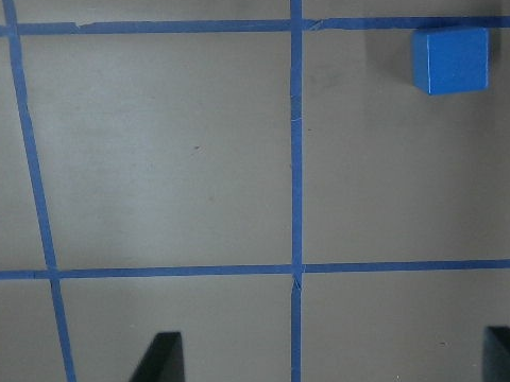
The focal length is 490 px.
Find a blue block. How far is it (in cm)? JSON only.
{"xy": [451, 56], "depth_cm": 39.2}
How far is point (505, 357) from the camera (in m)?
0.129
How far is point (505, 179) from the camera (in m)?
0.477
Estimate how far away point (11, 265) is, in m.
0.492
